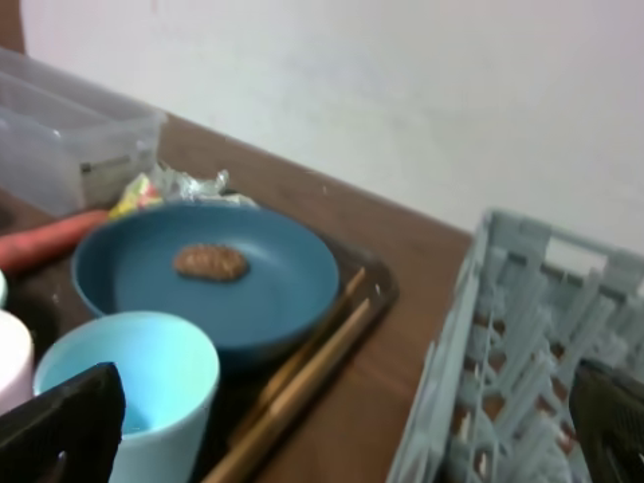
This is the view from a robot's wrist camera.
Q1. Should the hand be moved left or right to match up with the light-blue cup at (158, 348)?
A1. left

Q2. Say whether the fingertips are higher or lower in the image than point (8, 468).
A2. higher

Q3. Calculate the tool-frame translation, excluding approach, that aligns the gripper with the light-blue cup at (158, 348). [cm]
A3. left 10.4 and down 8.0

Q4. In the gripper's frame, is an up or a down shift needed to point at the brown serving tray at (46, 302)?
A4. down

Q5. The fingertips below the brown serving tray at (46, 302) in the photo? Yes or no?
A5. yes

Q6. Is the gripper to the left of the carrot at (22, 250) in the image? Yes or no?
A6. no

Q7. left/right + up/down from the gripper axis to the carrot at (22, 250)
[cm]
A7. left 26.4 and down 8.0

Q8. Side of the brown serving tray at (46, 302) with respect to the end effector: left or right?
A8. left

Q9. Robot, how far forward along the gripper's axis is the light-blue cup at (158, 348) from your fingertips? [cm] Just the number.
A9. 11.7

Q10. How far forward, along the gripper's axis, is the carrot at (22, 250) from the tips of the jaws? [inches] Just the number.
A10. 9.3

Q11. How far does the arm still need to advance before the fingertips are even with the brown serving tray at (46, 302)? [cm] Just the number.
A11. 21.1

